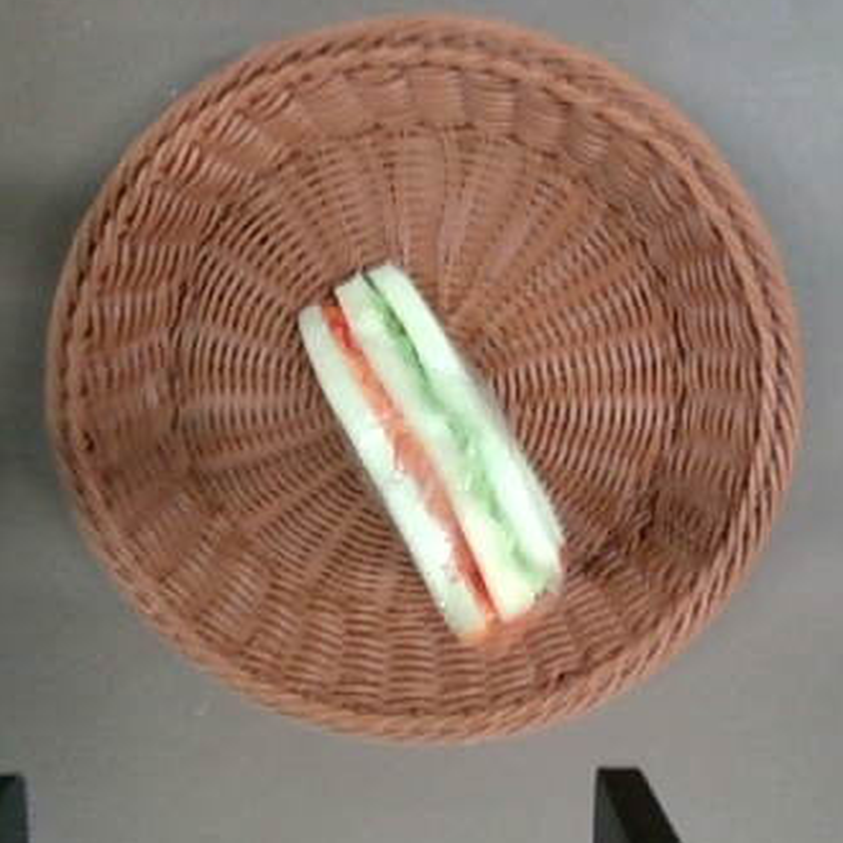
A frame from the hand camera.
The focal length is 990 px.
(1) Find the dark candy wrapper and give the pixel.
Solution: I can't answer that: there isn't a dark candy wrapper in the photo.
